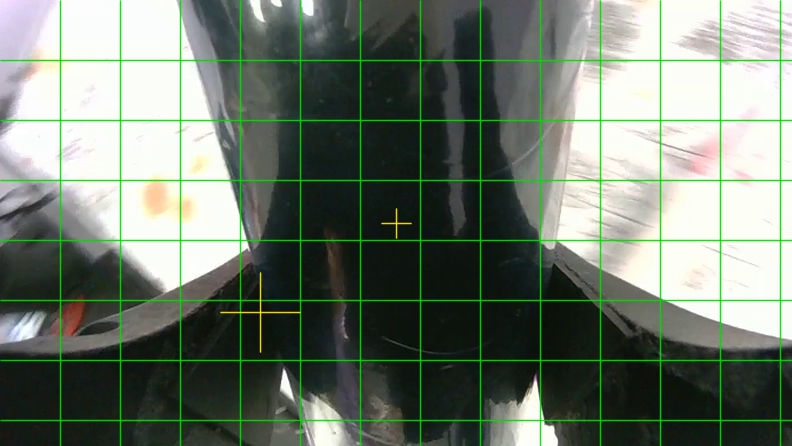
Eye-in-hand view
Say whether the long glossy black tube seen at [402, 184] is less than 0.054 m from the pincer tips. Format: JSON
{"answer": false}
